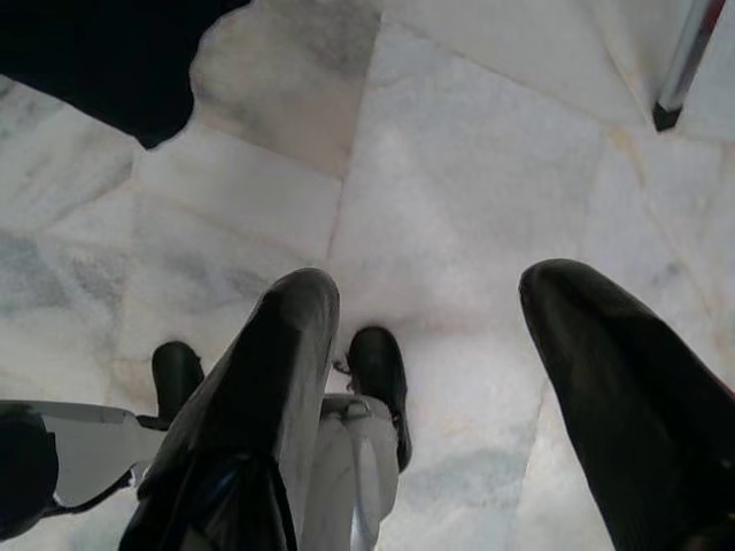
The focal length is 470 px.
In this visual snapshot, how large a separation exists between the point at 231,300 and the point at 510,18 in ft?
1.74

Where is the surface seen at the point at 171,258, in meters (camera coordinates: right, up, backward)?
(-0.278, 0.011, -0.649)

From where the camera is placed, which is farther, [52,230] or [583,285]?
[52,230]

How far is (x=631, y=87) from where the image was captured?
59.9 cm

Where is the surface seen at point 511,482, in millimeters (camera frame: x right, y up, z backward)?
(191, -290, -619)

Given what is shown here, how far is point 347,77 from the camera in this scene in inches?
24.61

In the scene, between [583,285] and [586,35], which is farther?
[586,35]

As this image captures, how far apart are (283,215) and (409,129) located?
20.6 cm

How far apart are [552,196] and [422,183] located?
17.3cm

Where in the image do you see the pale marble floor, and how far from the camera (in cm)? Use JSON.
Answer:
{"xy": [482, 172], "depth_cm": 61.5}

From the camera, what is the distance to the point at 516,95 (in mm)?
610

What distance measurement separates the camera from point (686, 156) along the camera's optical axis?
0.60 m

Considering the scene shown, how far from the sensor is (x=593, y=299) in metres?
0.08

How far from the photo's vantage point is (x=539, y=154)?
610mm

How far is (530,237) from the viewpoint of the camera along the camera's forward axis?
2.010 ft

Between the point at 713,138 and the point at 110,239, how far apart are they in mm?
822

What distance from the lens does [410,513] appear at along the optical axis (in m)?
0.63

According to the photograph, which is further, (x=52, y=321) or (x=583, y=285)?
(x=52, y=321)
